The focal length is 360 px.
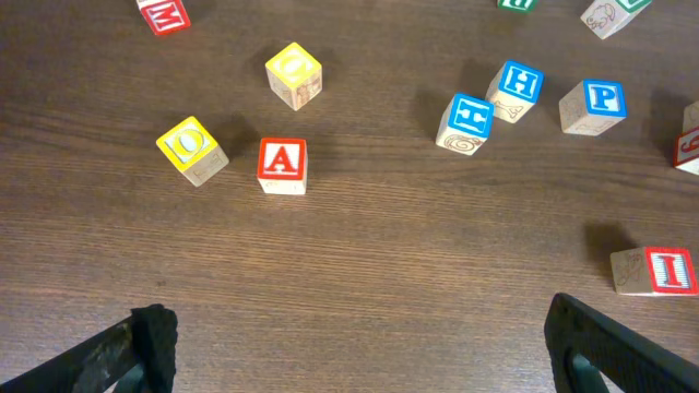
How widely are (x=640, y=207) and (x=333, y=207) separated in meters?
0.24

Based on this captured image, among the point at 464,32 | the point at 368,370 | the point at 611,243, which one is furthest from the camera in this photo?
the point at 464,32

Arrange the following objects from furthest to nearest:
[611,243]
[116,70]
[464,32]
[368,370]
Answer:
1. [464,32]
2. [116,70]
3. [611,243]
4. [368,370]

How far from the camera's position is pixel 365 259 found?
0.25m

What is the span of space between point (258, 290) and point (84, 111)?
19.6 centimetres

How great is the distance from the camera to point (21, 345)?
0.22m

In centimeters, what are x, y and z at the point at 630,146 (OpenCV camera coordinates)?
(23.2, -4.2, 29.0)

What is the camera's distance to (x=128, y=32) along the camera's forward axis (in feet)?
0.97

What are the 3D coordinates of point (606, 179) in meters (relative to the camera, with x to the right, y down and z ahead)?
(0.204, -0.014, 0.279)

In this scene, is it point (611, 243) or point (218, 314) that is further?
point (611, 243)

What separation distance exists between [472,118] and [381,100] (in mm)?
75

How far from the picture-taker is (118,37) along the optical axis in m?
0.29

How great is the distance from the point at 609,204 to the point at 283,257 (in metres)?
0.25

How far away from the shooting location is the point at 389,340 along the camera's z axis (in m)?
0.23

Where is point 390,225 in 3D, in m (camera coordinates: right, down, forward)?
(0.029, 0.020, 0.258)

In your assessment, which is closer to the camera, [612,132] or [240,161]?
[240,161]

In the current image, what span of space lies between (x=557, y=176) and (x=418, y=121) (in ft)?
0.38

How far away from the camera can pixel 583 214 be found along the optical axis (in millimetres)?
269

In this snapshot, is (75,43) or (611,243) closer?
(611,243)

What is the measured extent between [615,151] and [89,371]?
0.35m

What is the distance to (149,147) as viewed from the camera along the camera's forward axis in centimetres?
26.6

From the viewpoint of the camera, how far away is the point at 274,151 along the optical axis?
0.24 meters

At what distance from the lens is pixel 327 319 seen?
9.31 inches
